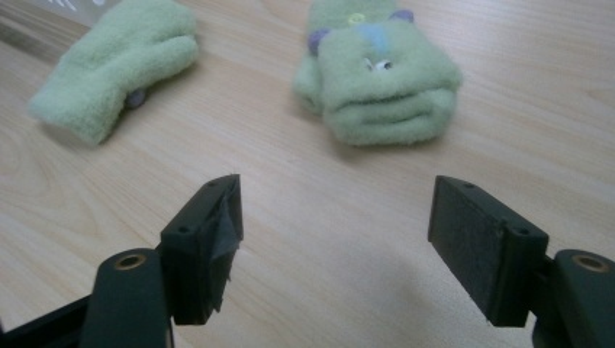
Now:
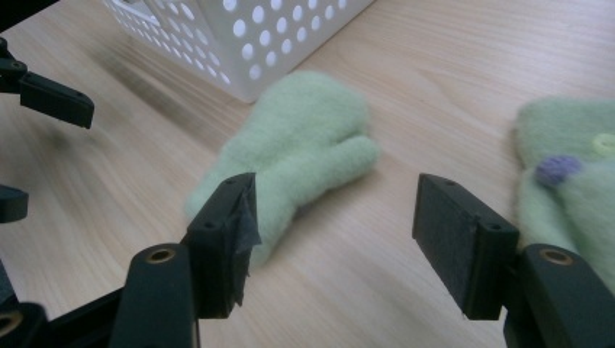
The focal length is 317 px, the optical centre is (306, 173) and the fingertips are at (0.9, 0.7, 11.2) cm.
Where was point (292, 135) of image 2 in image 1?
[122, 39]
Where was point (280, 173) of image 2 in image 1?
[108, 66]
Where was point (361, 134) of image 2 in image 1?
[184, 35]
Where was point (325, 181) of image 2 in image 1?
[147, 69]
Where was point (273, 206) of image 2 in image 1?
[100, 90]
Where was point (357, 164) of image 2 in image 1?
[175, 55]
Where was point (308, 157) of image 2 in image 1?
[134, 52]
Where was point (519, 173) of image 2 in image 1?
[307, 53]
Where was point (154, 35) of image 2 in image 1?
out of view
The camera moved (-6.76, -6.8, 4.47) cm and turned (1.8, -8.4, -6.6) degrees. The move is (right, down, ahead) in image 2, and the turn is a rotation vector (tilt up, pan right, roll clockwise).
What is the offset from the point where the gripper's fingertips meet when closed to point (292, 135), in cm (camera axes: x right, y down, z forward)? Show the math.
Match in image 1: (122, 39)
Lens distortion: small
With the camera's turn undone = (122, 39) rotated by (-1.8, 8.4, 6.6) degrees = (196, 43)
Shift in x = 196 - 292 = -96 px
Pixels from centre = 196 - 306 = -110 px
Depth = (focal length × move right - pixels from centre × move ahead) / shift = (317 × (-6.76) - (-110) × 4.47) / (-96) = (-2142.92 - (-491.7)) / (-96) = -1651.22 / (-96) = 17.2 cm
Right of the camera = (x - centre x) × depth / focal length = (292 - 306) × 17.2 / 317 = -0.8 cm
Down from the camera = (y - centre y) × depth / focal length = (135 - 173) × 17.2 / 317 = -2.1 cm
From the fingertips = (right, down, depth) - fingertips = (-0.8, -2.1, 17.2) - (0.9, 0.7, 11.2) = (-1.7, -2.8, 6.0) cm
Would the fingertips close on that exact spot? no
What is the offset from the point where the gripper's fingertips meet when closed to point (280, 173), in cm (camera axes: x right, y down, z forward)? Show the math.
Match in image 1: (108, 66)
Lens distortion: small
With the camera's turn undone = (108, 66) rotated by (-1.8, 8.4, 6.6) degrees = (181, 67)
Shift in y = 67 - 173 = -106 px
Pixels from centre = 67 - 173 = -106 px
Depth = (focal length × move down - pixels from centre × move ahead) / shift = (317 × (-6.8) - (-106) × 4.47) / (-106) = (-2155.6 - (-473.82)) / (-106) = -1681.78 / (-106) = 15.9 cm
Right of the camera = (x - centre x) × depth / focal length = (280 - 306) × 15.9 / 317 = -1.3 cm
Down from the camera = (y - centre y) × depth / focal length = (173 - 173) × 15.9 / 317 = 0.0 cm
From the fingertips = (right, down, depth) - fingertips = (-1.3, 0.0, 15.9) - (0.9, 0.7, 11.2) = (-2.2, -0.7, 4.7) cm
Would the fingertips close on that exact spot? no
